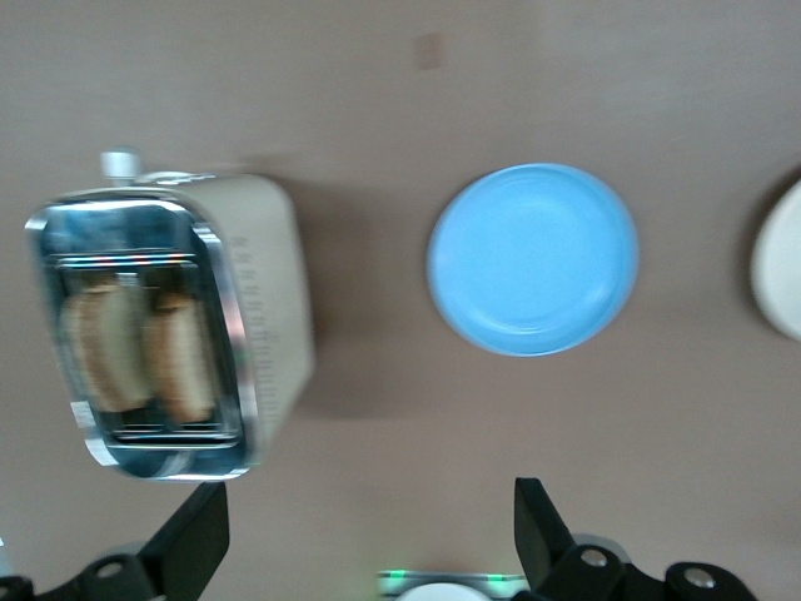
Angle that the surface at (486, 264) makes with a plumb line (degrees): 87
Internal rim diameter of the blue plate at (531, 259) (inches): 7.4
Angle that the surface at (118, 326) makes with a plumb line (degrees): 2
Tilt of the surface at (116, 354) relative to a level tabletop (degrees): 87
